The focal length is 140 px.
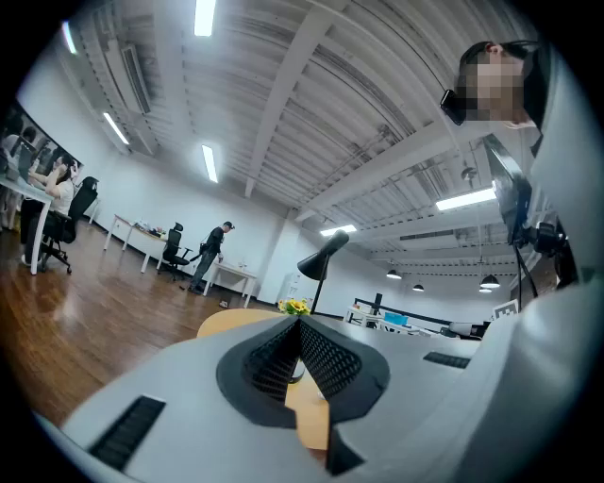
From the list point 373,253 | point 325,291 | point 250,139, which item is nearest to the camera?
point 250,139

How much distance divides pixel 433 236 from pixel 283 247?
3.740 metres

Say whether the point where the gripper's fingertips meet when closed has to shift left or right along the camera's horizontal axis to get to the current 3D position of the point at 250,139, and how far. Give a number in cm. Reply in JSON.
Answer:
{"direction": "left", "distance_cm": 87.8}

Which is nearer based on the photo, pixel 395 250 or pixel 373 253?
pixel 395 250

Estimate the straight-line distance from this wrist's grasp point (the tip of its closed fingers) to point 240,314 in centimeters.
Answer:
81.9

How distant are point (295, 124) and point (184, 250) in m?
3.705

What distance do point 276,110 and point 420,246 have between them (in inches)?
161.55

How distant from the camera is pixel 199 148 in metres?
2.555

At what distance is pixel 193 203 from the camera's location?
10.554 feet

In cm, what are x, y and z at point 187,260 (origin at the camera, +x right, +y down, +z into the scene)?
(-260.4, 44.4, 277.9)

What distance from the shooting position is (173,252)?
8.447 ft

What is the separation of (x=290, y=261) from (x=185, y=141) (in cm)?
395.4

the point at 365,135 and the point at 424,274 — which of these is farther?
the point at 424,274

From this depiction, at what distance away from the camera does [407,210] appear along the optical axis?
8.287 ft

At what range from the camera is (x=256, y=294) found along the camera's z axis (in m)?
3.757

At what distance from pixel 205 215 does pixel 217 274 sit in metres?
1.582

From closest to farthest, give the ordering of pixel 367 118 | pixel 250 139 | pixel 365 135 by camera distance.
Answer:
pixel 367 118 → pixel 365 135 → pixel 250 139

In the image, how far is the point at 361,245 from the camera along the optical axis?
17.775 ft

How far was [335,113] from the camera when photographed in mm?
1353

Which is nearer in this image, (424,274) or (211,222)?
(211,222)

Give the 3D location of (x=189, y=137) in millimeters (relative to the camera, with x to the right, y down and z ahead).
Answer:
(-2236, -2101, 2052)

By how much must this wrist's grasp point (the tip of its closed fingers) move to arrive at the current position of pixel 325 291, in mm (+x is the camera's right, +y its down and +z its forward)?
(828, 1642, 4598)

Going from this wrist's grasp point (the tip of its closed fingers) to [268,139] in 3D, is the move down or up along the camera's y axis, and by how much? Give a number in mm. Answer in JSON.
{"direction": "up", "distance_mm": 1622}

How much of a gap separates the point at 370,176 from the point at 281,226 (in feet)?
9.737

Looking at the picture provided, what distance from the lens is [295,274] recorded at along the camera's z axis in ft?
12.902

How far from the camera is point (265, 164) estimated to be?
268.2cm

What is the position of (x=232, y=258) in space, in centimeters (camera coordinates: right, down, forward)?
(-180.8, 43.9, 358.9)
